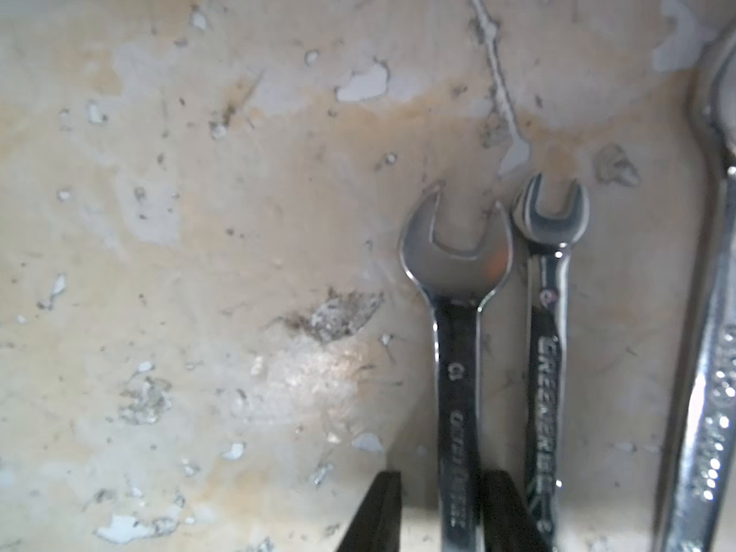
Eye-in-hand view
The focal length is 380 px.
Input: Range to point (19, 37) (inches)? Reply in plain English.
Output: The camera is separated from point (19, 37) by 3.3 in.
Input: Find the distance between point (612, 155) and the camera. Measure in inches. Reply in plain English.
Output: The z-distance from the camera to point (612, 155) is 2.7 in.
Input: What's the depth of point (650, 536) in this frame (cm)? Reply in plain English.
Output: Point (650, 536) is at a depth of 8.7 cm.
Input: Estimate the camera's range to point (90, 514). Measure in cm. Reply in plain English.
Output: The depth of point (90, 514) is 11.5 cm.
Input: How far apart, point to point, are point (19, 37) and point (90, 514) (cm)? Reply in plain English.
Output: Measured point to point, point (19, 37) and point (90, 514) are 10.8 cm apart.
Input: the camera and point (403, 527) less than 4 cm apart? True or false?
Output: false
